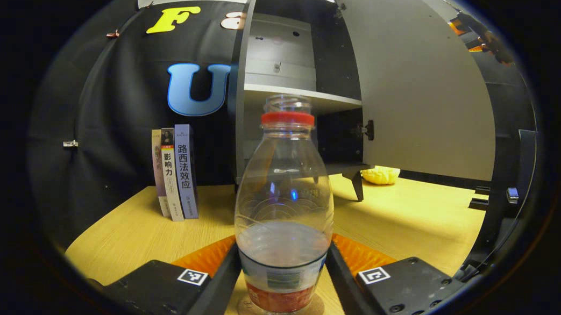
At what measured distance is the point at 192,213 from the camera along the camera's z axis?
0.39 m

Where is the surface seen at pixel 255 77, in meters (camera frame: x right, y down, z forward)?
(-0.095, -0.349, 0.588)

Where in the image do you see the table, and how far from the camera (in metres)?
(412, 221), 0.320 metres

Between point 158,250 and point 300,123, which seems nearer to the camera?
point 300,123

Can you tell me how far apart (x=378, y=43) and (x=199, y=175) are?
874 mm

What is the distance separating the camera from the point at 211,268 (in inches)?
3.07

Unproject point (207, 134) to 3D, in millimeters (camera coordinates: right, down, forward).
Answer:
(-322, -115, 701)

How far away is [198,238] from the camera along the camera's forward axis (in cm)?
30.4

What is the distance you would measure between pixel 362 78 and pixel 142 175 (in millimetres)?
964

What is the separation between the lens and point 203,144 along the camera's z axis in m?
0.70

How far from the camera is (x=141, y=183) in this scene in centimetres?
59.4

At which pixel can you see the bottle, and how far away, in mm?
(283,210), 85 mm

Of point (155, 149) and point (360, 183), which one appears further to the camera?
point (360, 183)

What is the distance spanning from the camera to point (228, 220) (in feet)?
1.37

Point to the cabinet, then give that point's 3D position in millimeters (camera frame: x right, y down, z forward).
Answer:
(283, 65), at (13, -434, 625)

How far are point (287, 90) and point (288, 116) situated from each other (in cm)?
29.9

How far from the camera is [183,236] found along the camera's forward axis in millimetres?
302

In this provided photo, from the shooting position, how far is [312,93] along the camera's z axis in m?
0.37

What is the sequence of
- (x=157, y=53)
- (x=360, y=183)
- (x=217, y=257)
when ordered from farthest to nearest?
(x=157, y=53) > (x=360, y=183) > (x=217, y=257)

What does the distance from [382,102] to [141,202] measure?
2.666 feet
